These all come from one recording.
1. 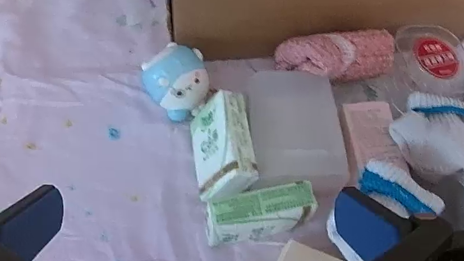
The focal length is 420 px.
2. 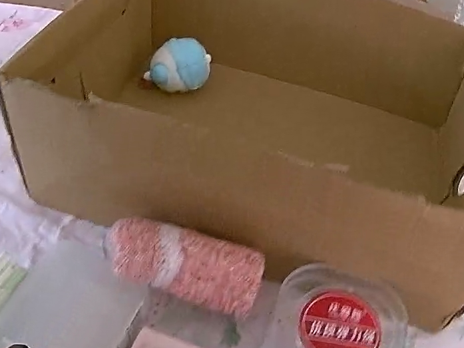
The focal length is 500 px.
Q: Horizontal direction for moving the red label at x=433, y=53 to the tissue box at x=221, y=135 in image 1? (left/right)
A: Left.
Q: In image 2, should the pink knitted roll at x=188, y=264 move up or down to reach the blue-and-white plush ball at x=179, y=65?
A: Up.
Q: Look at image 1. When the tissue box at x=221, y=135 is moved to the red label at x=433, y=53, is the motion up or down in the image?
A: Up.
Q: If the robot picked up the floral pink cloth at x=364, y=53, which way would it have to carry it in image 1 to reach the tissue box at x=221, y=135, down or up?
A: Down.
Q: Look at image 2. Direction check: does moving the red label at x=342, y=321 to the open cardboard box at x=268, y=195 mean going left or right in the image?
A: Left.
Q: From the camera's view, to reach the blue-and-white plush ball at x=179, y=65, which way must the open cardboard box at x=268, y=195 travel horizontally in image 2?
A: Left.
